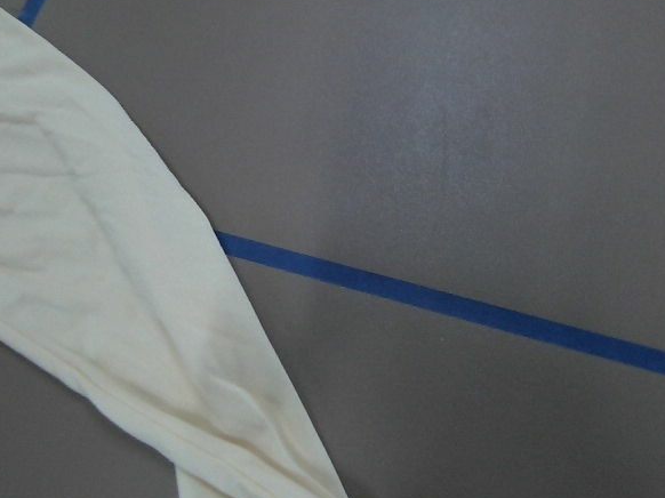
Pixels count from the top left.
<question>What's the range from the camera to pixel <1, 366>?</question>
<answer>23.8 cm</answer>
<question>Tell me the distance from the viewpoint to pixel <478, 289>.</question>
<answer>24.1 cm</answer>
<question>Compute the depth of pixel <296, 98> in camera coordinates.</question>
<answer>26.9 cm</answer>
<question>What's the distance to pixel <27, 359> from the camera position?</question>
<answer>23.9 cm</answer>
